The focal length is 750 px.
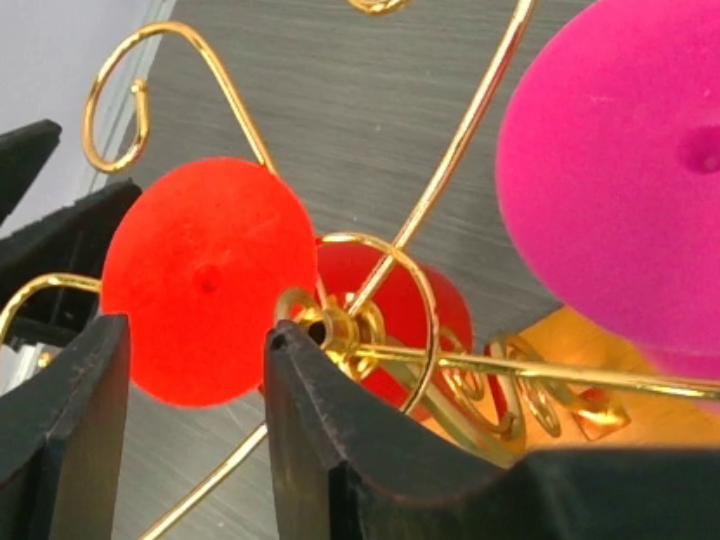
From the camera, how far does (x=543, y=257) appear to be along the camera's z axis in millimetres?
161

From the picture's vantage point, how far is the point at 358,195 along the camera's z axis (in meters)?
0.583

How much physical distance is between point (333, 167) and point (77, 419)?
0.520 meters

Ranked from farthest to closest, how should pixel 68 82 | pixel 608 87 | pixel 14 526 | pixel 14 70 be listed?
pixel 68 82, pixel 14 70, pixel 608 87, pixel 14 526

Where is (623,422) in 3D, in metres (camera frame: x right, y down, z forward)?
(0.141, 0.084, 0.454)

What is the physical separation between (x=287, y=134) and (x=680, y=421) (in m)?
0.348

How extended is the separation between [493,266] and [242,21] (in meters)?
0.329

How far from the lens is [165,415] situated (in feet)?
2.040

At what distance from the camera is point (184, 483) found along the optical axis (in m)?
0.601

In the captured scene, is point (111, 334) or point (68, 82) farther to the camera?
point (68, 82)

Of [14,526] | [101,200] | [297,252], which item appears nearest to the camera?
[14,526]

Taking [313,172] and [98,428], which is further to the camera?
[313,172]

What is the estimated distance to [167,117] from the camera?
0.692 meters

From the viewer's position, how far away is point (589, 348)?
472 mm

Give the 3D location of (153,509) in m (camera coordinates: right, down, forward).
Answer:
(-0.172, 0.200, 0.610)

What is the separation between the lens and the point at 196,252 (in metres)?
0.223

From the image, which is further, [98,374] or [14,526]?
[98,374]

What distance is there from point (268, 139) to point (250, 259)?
0.431 m

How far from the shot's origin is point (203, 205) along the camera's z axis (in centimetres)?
22.3

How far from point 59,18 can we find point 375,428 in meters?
0.737

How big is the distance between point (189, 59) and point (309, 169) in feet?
0.618

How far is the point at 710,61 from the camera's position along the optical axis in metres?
0.153

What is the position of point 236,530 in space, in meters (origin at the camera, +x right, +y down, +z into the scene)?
(-0.095, 0.199, 0.573)
